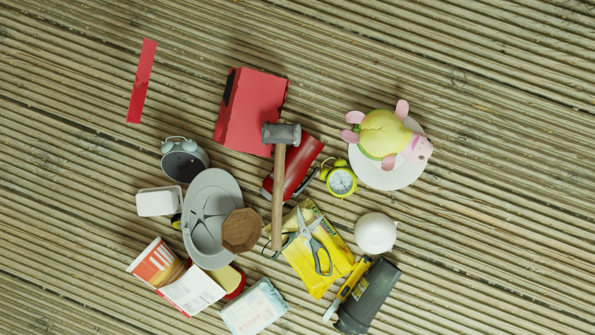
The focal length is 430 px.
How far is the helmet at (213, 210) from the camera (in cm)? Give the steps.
Edges: (221, 169), (203, 269)
True size ≈ 27.3 cm
Apparent size = sqrt((221 - 203)^2 + (269 - 169)^2) = 102 px
Depth = focal length * true size / apparent size = 430 * 27.3 / 102 = 115.1 cm
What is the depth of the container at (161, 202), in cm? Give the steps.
Edges: (135, 203), (183, 199)
True size ≈ 13.2 cm
Apparent size = sqrt((183 - 135)^2 + (203 - 199)^2) = 48 px
Depth = focal length * true size / apparent size = 430 * 13.2 / 48 = 118.2 cm
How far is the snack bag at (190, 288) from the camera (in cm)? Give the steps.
Edges: (154, 290), (226, 294)
True size ≈ 18.8 cm
Apparent size = sqrt((226 - 154)^2 + (294 - 290)^2) = 72 px
Depth = focal length * true size / apparent size = 430 * 18.8 / 72 = 112.3 cm
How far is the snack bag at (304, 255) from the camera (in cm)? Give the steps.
Edges: (284, 216), (338, 278)
True size ≈ 22.2 cm
Apparent size = sqrt((338 - 284)^2 + (278 - 216)^2) = 82 px
Depth = focal length * true size / apparent size = 430 * 22.2 / 82 = 116.4 cm
